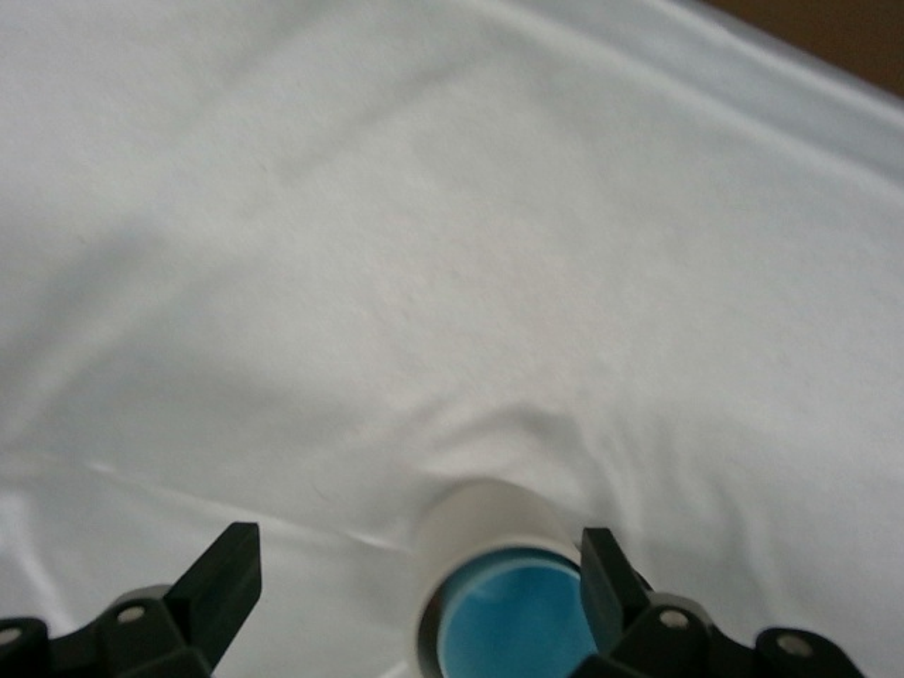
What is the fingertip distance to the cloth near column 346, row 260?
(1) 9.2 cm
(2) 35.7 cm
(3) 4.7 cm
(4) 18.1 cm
4

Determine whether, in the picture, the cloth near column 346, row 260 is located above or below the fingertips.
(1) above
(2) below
1

